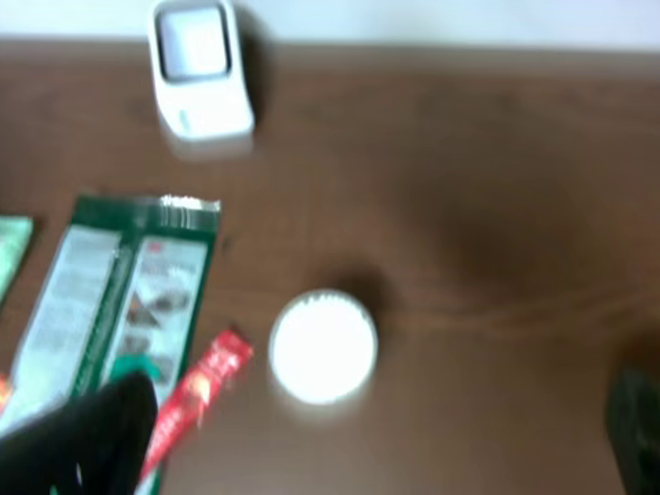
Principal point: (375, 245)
Locate the green package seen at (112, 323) in 3D relative to the camera. Output x, y, z in centimetres, where the axes are x right, y down, z forward. (-23.6, 7.0, 39.7)
Estimate where the red packet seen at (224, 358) is relative to the camera in 3D, returning x, y, z in centimetres with axes x right, y down, z forward. (-13.5, 10.1, 39.8)
